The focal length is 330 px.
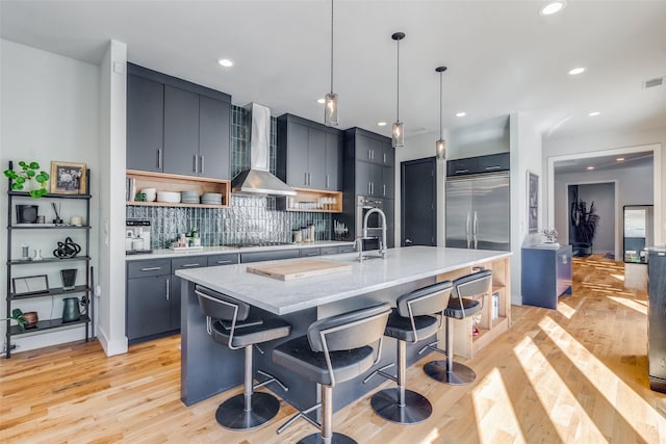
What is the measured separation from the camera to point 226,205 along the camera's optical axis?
416 cm

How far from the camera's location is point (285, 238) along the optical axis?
515 centimetres

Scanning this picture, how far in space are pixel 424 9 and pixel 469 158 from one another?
3.21m

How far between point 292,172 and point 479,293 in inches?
128

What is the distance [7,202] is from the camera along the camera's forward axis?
2.90 meters

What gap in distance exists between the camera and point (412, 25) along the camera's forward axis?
8.70 feet

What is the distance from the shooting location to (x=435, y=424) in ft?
6.31

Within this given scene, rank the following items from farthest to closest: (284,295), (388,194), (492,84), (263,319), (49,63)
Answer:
(388,194)
(492,84)
(49,63)
(263,319)
(284,295)

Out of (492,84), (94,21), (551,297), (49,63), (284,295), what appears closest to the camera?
(284,295)

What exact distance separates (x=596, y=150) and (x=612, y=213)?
18.2 ft

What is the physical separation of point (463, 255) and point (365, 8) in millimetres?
2206

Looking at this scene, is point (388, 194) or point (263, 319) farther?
point (388, 194)

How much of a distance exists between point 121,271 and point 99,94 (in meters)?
1.87

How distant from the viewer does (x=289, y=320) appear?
2010 millimetres

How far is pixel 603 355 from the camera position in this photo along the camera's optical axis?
2914 mm

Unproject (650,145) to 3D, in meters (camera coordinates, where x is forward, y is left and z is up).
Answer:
(5.64, -5.43, 1.32)

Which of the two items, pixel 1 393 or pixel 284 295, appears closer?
pixel 284 295

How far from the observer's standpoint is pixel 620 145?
5.90 metres

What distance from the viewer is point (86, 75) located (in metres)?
3.34

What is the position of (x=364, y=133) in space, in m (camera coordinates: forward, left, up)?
(5.66, -0.54, 1.52)

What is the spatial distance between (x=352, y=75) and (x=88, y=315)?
360 cm

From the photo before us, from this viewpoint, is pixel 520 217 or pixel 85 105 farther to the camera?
pixel 520 217

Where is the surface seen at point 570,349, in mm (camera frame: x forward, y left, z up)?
(3037, -2188, -1178)
